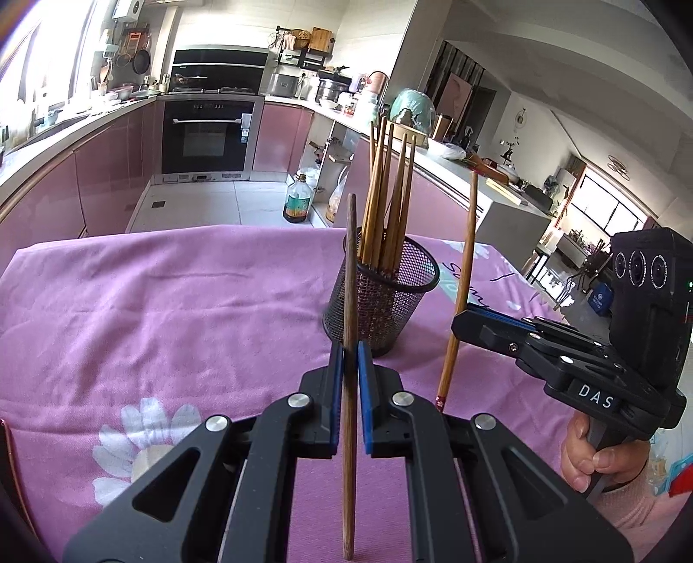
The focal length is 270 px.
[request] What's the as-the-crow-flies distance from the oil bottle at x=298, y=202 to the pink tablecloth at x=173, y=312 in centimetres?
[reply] Close to 160.8cm.
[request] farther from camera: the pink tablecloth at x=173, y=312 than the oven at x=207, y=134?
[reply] nope
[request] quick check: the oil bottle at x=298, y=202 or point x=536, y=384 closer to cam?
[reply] That's point x=536, y=384.
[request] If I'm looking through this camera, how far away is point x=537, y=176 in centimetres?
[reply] 422.9cm.
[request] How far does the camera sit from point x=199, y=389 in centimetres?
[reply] 17.3cm.
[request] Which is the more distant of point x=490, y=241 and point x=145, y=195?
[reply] Point x=145, y=195 is the more distant one.
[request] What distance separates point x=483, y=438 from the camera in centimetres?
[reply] 5.8cm.
